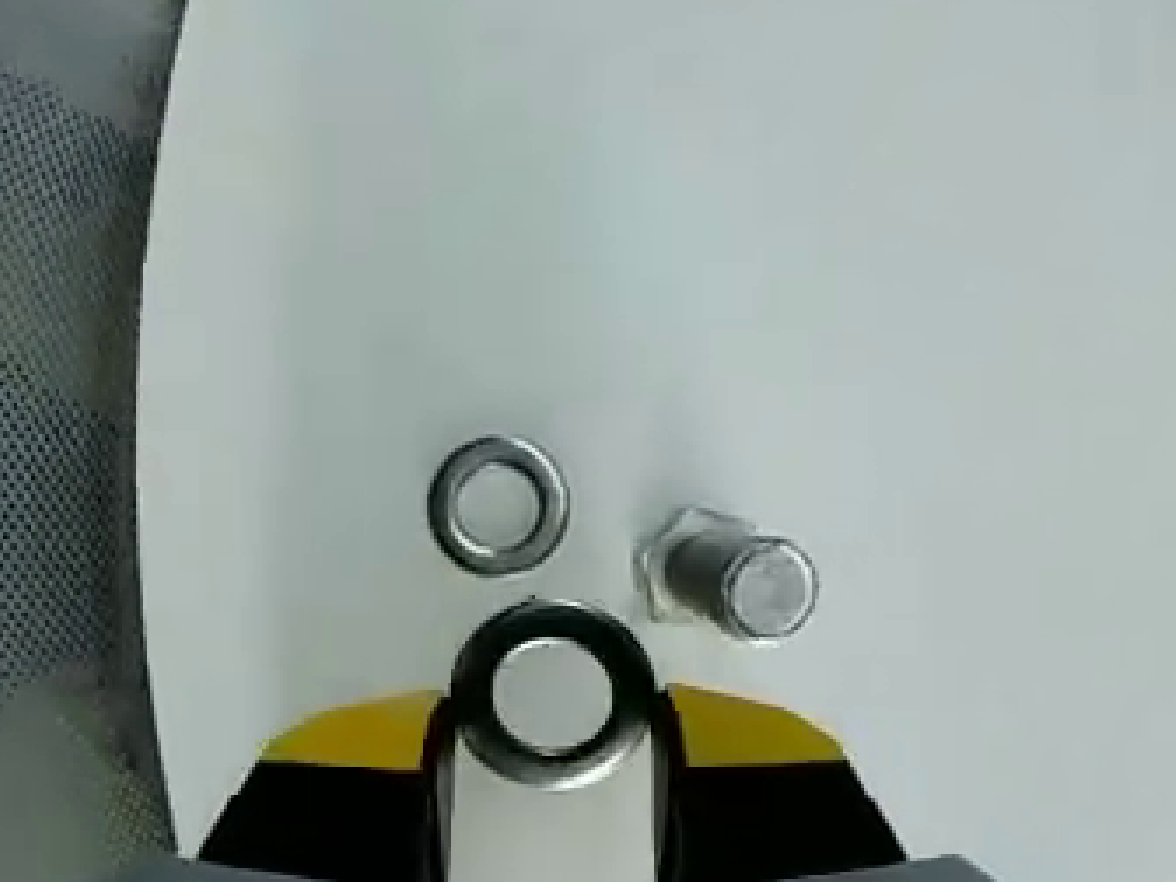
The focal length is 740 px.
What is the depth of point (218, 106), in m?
0.218
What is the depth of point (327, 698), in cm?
18.1
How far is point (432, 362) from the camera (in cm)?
19.8
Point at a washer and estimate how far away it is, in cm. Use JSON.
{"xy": [491, 453], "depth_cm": 19.1}
